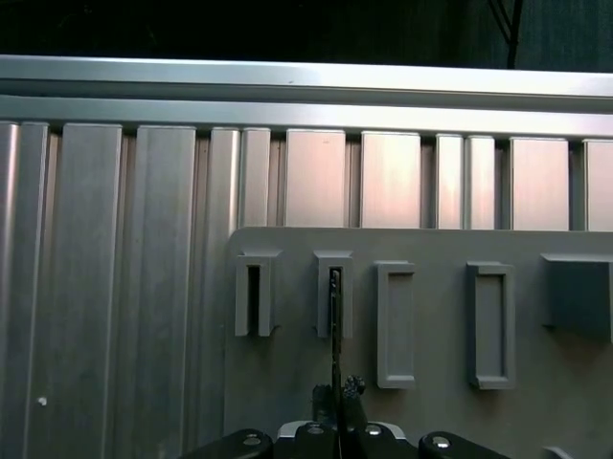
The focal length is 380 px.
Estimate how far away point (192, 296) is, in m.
0.195
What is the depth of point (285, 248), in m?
0.191
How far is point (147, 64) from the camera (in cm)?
20.0
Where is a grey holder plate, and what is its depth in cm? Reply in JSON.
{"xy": [454, 351], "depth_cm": 18.8}
